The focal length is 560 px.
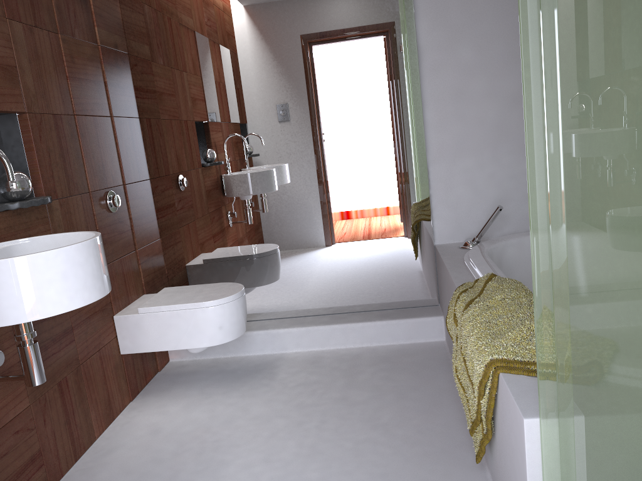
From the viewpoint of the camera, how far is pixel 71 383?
2062mm

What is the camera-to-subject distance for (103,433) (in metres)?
2.24

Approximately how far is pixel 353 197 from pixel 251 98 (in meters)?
0.72

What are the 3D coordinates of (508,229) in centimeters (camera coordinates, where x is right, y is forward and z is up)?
(95, 282, 6)

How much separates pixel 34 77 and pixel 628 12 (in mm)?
1992

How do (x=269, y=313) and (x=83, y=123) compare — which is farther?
(x=269, y=313)

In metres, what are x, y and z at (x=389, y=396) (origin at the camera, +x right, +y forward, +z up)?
(0.28, 2.27, -0.63)

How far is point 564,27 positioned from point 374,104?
1.92 meters

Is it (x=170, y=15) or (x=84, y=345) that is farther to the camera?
(x=170, y=15)

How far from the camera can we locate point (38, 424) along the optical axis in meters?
1.86

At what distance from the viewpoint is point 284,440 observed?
2.03 metres

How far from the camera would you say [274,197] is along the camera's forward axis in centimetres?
288

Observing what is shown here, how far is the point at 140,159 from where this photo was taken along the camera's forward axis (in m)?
2.82

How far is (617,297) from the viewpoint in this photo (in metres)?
0.75

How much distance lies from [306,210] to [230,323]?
0.76 metres

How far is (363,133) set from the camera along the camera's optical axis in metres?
2.77

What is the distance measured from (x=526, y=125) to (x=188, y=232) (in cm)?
224

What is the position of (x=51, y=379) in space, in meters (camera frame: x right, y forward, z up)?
(-0.94, 1.95, -0.49)

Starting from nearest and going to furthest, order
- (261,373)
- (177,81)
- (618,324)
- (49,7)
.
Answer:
(618,324) → (49,7) → (261,373) → (177,81)

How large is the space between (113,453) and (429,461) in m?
1.16

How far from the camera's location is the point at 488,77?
8.80ft

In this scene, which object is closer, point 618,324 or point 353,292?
point 618,324

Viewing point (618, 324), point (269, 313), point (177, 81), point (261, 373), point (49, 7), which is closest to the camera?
point (618, 324)
